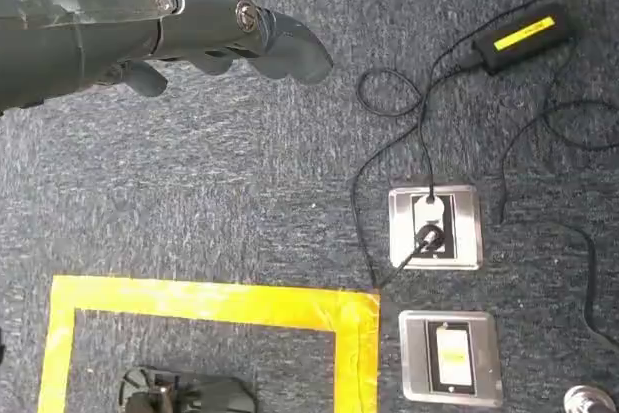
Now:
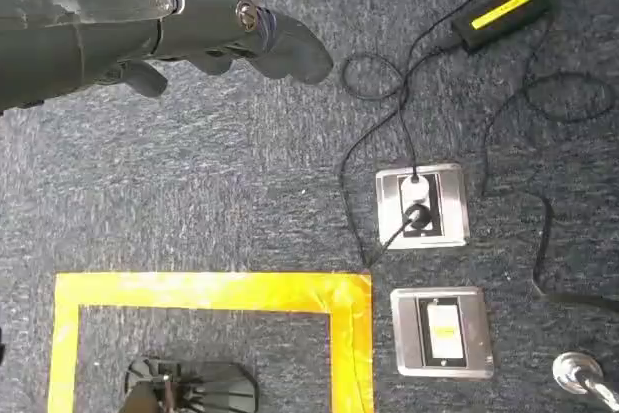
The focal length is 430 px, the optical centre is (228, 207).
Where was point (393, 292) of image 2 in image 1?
[402, 313]
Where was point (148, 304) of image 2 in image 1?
[147, 312]
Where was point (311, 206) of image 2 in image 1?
[321, 221]
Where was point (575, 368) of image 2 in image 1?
[588, 402]
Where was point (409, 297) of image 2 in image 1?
[418, 319]
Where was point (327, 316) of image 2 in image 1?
[332, 334]
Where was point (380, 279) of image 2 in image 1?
[389, 299]
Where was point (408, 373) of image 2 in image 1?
[414, 398]
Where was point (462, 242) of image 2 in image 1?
[475, 266]
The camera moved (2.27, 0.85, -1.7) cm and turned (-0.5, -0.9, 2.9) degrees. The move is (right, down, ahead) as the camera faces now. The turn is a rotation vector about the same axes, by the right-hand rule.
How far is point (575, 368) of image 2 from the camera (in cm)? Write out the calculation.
Match in image 1: (588, 402)
Lens distortion: small
Without the rotation = (588, 402) rotated by (0.5, 0.9, -2.9) degrees = (608, 381)
Disparity in x = 608 - 575 = 33 px
Pixels from centre = 608 - 228 = 380 px
Depth = (focal length · move right - pixels from centre · move ahead) / disparity = (430 · 2.27 - 380 · (-1.7)) / 33 = (976.1 - (-646)) / 33 = 1622.1 / 33 = 49.2 cm
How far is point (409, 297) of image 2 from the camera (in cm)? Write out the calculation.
Match in image 1: (418, 319)
Lens distortion: small
Without the rotation = (418, 319) rotated by (0.5, 0.9, -2.9) degrees = (431, 306)
Disparity in x = 431 - 409 = 22 px
Pixels from centre = 431 - 228 = 203 px
Depth = (focal length · move right - pixels from centre · move ahead) / disparity = (430 · 2.27 - 203 · (-1.7)) / 22 = (976.1 - (-345.1)) / 22 = 1321.2 / 22 = 60.1 cm
